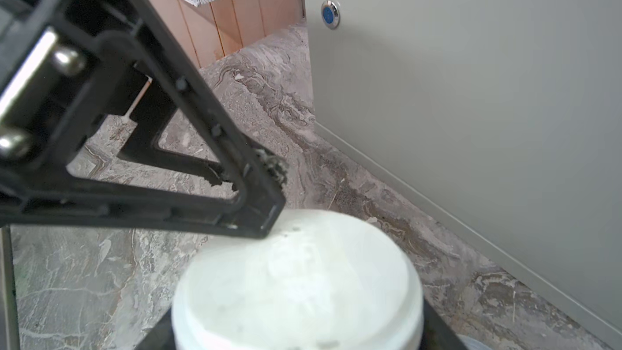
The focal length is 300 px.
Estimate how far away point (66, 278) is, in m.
0.323
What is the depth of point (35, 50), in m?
0.063
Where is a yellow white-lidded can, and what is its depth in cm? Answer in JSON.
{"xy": [296, 309], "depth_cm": 6.4}
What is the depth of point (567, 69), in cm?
17.0
